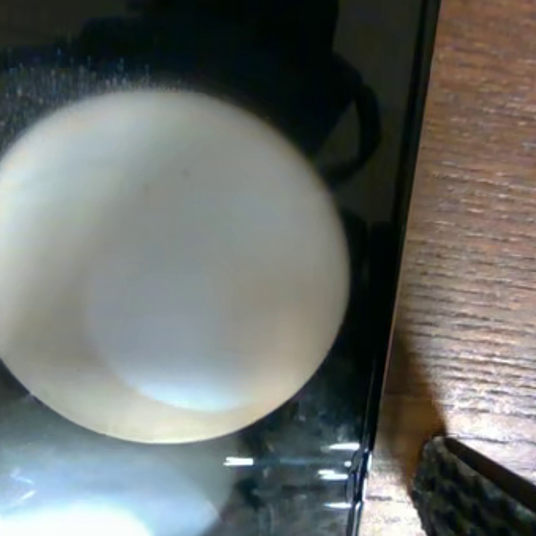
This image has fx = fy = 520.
From fingertips to the phone at (157, 154), what's the distance?
Answer:
0.057 m
